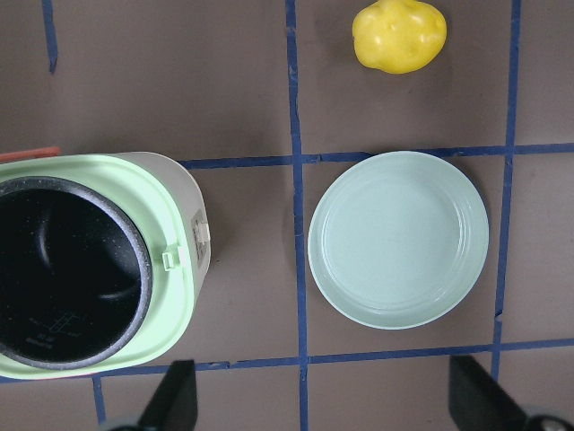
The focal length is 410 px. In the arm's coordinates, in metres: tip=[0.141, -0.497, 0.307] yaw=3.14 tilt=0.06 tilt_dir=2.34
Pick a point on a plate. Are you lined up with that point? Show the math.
Plate: pixel (397, 247)
Where the gripper would land: (289, 230)
Gap right in the image ≈ 0.121 m
Gap up in the image ≈ -0.022 m
Image right, in the arm's axes = (cos(yaw), sin(yaw)) = (cos(3.14), sin(3.14)) = (-1.000, 0.002)
Image up, in the arm's axes = (-sin(yaw), cos(yaw)) = (-0.002, -1.000)
Move = gap right * image right + gap up * image up = 0.121 * (-1.000, 0.002) + (-0.022) * (-0.002, -1.000) = (-0.121, 0.022) m
Goal = tip + move = (0.141, -0.497) + (-0.121, 0.022) = (0.020, -0.475) m
Length of the move = sqrt((-0.121)^2 + 0.022^2) = 0.123 m
Lined up (within 0.02 m)? 0.123 >= 0.02, so no
